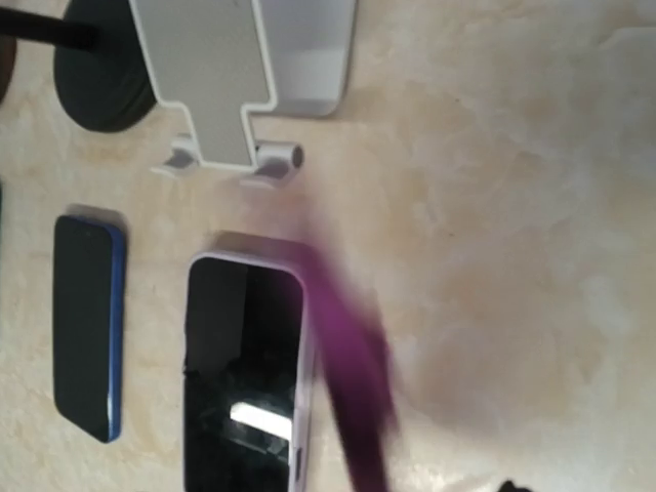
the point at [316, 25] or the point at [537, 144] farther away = point at [316, 25]
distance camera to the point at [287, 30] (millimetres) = 246
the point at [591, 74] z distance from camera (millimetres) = 180
